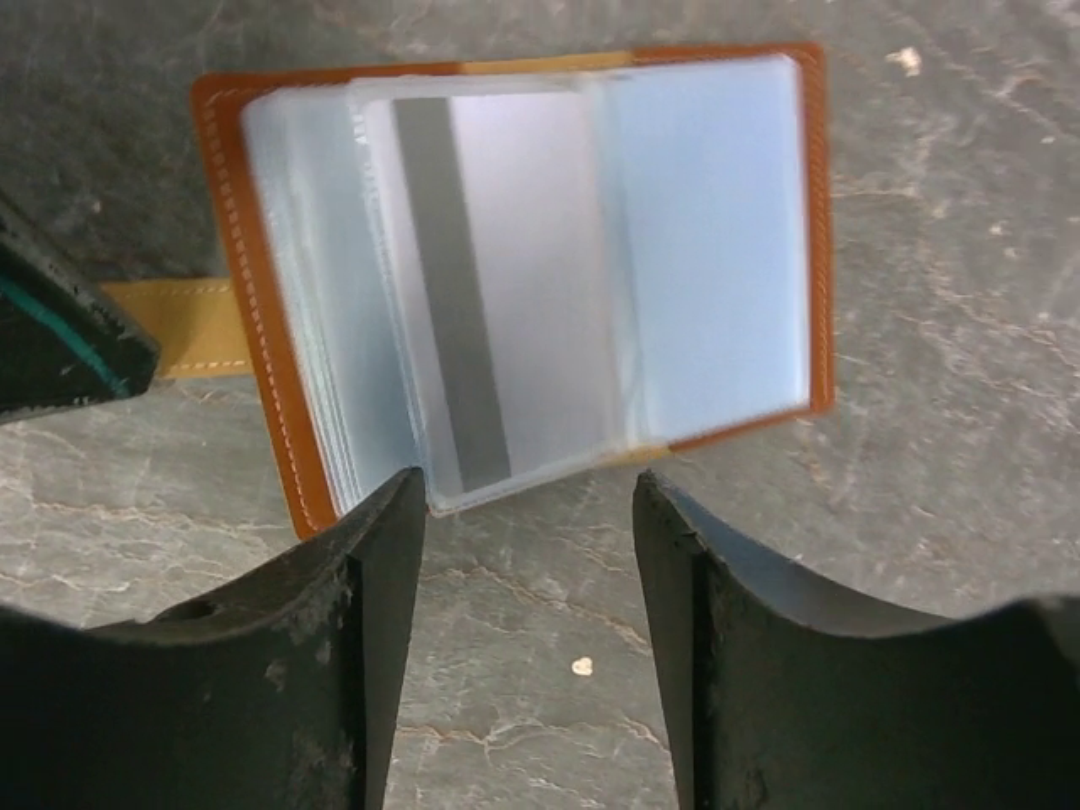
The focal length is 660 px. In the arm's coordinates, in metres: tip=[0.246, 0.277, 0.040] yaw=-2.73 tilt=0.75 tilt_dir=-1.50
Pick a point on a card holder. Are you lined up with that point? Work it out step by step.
Card holder: at (523, 269)
Spot straight below the gripper: (506, 464)
Gap right in the picture ≈ 0.005 m
Gap up in the picture ≈ 0.048 m
Picture right, in the arm's axes = (cos(yaw), sin(yaw)) = (cos(-2.73), sin(-2.73)) = (-0.916, -0.400)
Picture up, in the arm's axes = (-sin(yaw), cos(yaw)) = (0.400, -0.916)
Move = gap right × picture right + gap up × picture up = 0.005 × (-0.916, -0.400) + 0.048 × (0.400, -0.916) = (0.015, -0.046) m
Goal = tip + move = (0.246, 0.277) + (0.015, -0.046) = (0.261, 0.231) m
Length of the move = √(0.015² + (-0.046)²) = 0.048 m
Lined up (within 0.02 m)? 0.048 ≥ 0.02, so no
